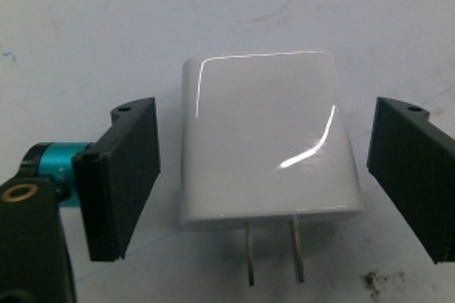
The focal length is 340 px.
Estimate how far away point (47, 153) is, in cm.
7.8
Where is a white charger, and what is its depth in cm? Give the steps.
Pixel: (270, 167)
Opposite edges: (183, 172), (353, 163)
Size in the image = sqrt((353 - 183)^2 + (172 - 163)^2) = 170 px
Real size: about 3.9 cm
Depth = focal length * real size / size in the image = 340 * 3.9 / 170 = 7.8 cm
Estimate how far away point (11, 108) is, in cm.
12.4
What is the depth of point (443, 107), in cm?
12.1
